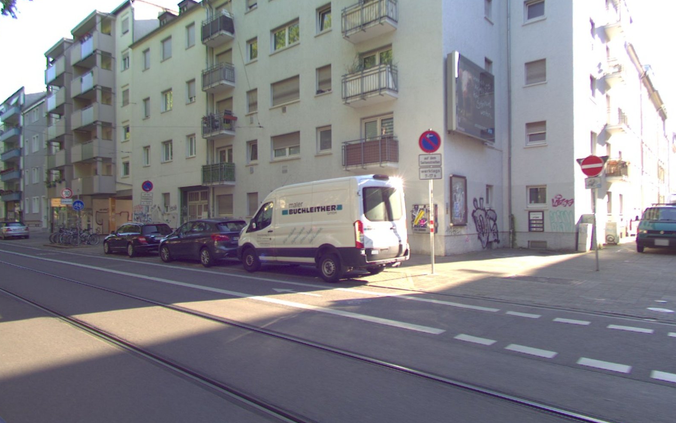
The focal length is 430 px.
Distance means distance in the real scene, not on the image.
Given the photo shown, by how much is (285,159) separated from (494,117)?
405 inches

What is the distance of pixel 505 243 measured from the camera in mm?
19923

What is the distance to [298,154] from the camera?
805 inches

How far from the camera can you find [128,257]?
1888cm

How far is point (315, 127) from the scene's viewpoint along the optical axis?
19.7 metres

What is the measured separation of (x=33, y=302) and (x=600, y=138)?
24.6 meters

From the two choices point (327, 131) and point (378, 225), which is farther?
point (327, 131)

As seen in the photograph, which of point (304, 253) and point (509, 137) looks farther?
point (509, 137)

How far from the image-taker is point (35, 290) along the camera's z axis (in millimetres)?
9151

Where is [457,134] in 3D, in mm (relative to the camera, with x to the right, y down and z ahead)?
(4592, -2876, 16460)

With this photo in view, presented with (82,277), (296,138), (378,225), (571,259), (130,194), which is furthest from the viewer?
(130,194)

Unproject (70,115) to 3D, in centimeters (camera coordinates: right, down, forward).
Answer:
(-2461, -856, 3894)

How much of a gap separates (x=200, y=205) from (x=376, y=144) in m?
14.8

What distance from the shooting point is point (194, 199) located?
27.6 m

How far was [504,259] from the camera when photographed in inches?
603

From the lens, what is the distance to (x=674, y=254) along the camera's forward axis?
17.2 metres

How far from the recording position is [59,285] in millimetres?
9894

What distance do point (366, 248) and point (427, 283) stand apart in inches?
82.3

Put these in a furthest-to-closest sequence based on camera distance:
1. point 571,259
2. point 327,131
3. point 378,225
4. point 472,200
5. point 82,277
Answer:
point 327,131 → point 472,200 → point 571,259 → point 82,277 → point 378,225

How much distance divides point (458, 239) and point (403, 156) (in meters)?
3.72

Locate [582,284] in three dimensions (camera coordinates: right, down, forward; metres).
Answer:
(5.48, 1.58, 9.69)

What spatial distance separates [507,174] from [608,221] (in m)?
6.85

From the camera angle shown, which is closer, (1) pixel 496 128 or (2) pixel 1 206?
(1) pixel 496 128
